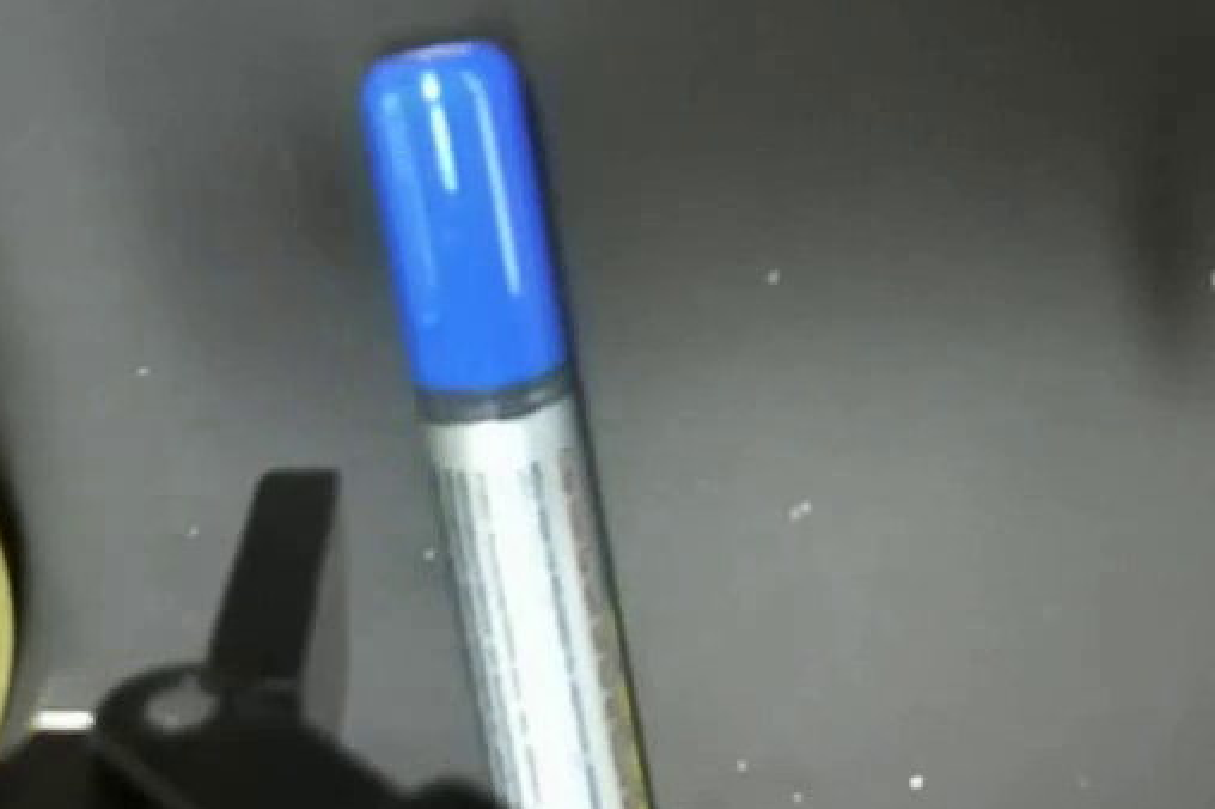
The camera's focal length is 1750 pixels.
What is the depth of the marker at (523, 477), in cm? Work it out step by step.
Physical span: about 1.8 cm
Opposite edges: (436, 494), (589, 466)
Apparent span = sqrt((589 - 436)^2 + (494 - 466)^2) = 156 px
Distance = focal length * physical span / apparent span = 1750 * 1.8 / 156 = 20.2 cm
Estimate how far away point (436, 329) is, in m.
0.20
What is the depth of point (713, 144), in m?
0.20
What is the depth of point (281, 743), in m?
0.11
